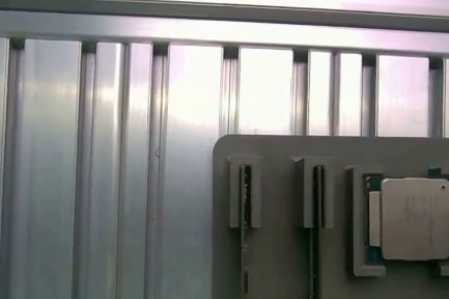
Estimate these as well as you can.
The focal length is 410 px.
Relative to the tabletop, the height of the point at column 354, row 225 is 0.018 m.
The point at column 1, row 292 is 0.000 m above the tabletop.
